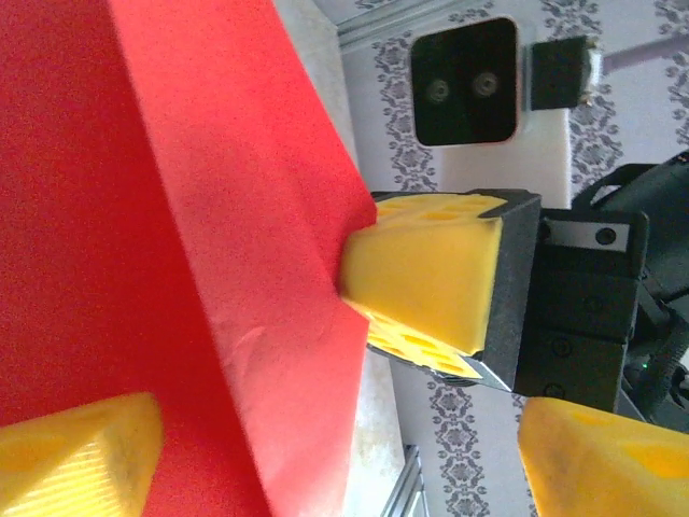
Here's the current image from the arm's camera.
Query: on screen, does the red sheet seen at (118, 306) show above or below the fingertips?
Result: above
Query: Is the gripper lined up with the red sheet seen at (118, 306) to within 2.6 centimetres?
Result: no
